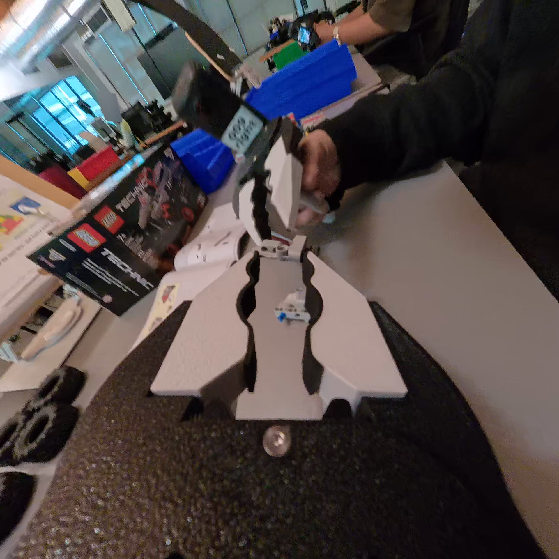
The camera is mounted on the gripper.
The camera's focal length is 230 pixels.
Q: Identify whichever of the point at (241, 191) and the point at (130, 36) lies farther from the camera.
A: The point at (130, 36) is more distant.
Q: Tell which is farther away: the point at (2, 392) or the point at (109, 383).
A: The point at (2, 392) is farther.
Q: If you stretched a string from the point at (130, 36) straight to the point at (109, 383), how long would it be in inches?
A: About 285.9 inches apart.
